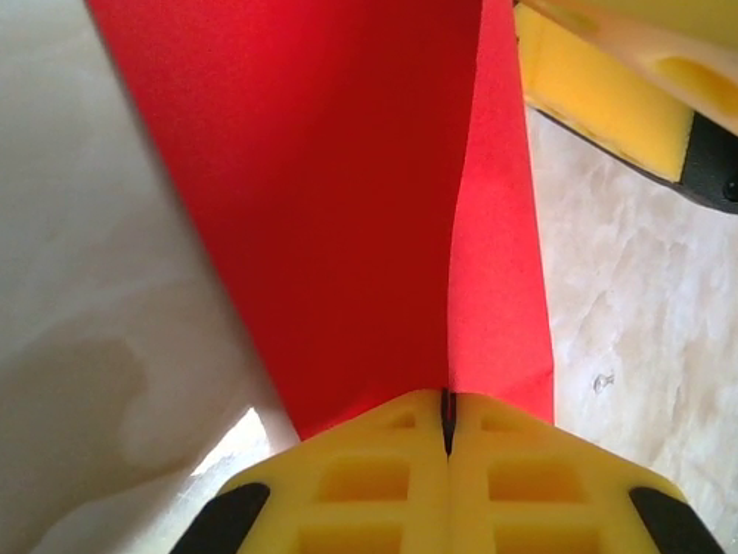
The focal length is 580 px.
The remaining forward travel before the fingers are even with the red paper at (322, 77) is 0.03 m.
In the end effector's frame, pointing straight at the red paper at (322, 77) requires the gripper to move up.
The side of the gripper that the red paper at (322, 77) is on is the left.
